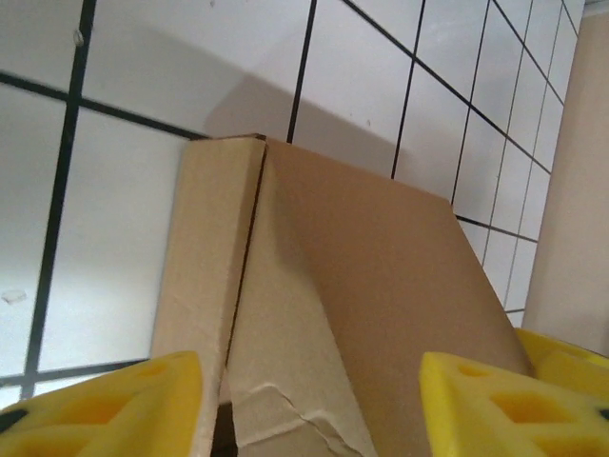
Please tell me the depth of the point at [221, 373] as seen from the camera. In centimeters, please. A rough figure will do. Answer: 14
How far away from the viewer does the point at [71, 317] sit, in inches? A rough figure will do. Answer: 5
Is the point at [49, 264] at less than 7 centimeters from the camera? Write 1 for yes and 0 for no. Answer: 0
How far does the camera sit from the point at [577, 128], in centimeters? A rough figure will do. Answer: 56
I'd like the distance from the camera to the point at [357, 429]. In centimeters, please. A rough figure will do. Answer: 10
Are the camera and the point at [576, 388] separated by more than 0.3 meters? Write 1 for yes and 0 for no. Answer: 0
